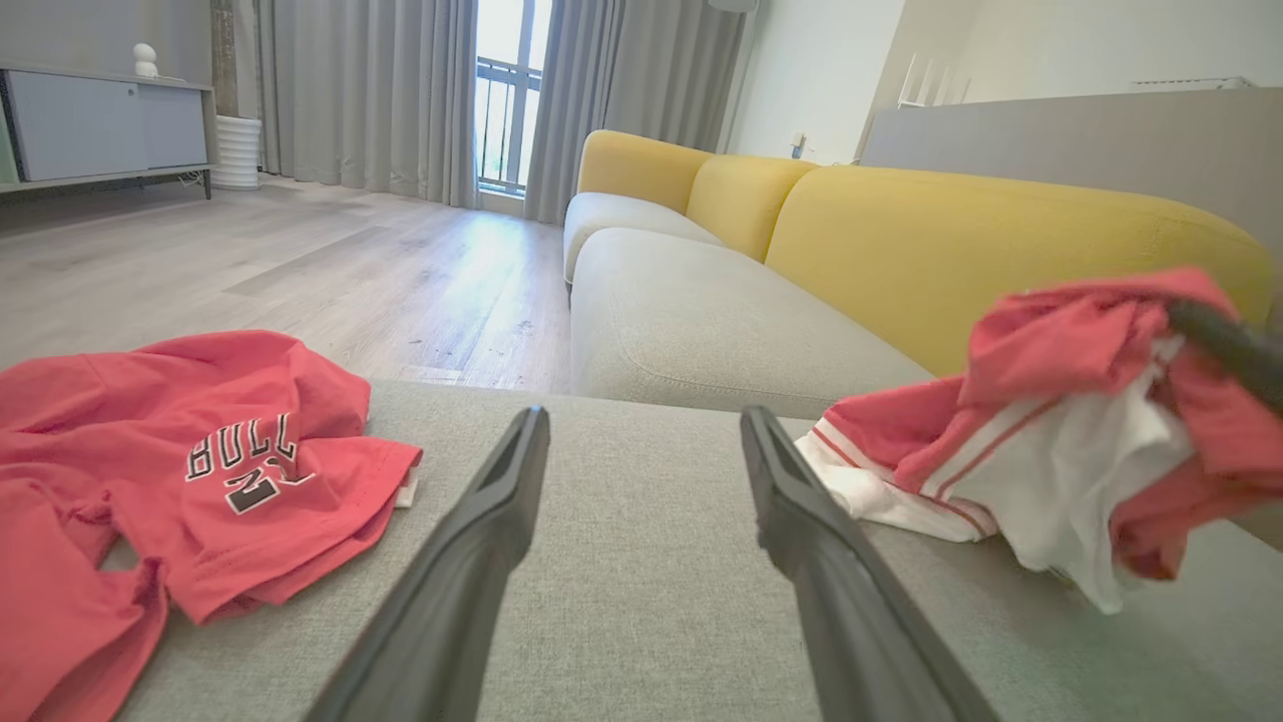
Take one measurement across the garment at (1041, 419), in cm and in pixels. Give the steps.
Real span ≈ 13.9 cm
Opposite edges: (981, 321), (1138, 575)
Apparent span = √((1138 - 981)² + (575 - 321)²) = 299 px
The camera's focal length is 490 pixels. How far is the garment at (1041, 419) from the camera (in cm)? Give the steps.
Distance = focal length · real span / apparent span = 490 · 13.9 / 299 = 22.8 cm
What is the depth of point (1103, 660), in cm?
23.9
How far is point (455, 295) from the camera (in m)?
1.70
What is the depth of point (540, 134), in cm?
328.2
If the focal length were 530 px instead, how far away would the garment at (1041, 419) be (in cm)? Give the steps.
Distance = focal length · real span / apparent span = 530 · 13.9 / 299 = 24.6 cm
